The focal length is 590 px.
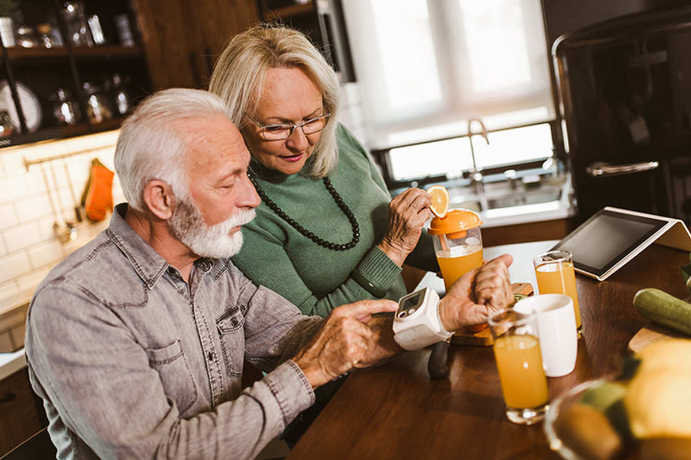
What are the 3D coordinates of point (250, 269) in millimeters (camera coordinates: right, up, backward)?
(-246, -102, -1526)

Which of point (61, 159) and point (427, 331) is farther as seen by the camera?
point (61, 159)

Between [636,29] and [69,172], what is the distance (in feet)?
9.24

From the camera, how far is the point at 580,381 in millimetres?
989

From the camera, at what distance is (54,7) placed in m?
2.92

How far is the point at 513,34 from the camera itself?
3533 mm

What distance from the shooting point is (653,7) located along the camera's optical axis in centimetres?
292

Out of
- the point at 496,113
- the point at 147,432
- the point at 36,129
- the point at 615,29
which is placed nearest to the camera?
the point at 147,432

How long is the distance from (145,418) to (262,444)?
0.73ft

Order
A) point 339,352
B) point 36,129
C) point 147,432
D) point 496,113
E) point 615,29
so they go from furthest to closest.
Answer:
point 496,113
point 36,129
point 615,29
point 339,352
point 147,432

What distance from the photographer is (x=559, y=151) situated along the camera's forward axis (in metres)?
3.57

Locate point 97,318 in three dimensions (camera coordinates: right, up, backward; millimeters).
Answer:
(-453, -162, -1075)

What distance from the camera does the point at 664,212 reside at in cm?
262

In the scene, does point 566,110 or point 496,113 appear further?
point 496,113

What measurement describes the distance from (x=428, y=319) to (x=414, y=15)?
3019mm

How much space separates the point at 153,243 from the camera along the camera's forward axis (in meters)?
1.28

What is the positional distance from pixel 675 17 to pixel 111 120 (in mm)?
2752

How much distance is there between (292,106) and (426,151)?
8.16 feet

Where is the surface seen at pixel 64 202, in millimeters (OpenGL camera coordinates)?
(-1476, 142, -3096)

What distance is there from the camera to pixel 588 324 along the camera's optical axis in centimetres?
120

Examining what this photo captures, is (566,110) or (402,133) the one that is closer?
(566,110)

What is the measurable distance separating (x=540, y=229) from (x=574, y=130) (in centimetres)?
54

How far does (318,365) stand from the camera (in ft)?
4.00
